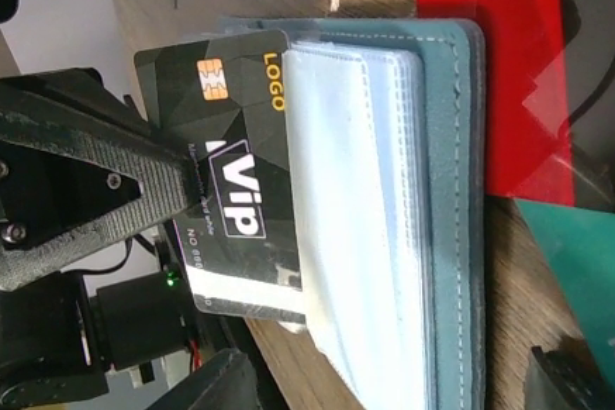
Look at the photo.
Which side edge, right or left, could the black VIP card at (214, 93) reach with the shorter sideways trip? Left.
Which side of the black VIP card at (214, 93) do I put my fingers on to slide it closer to the gripper, left or right, in the camera view? Left.
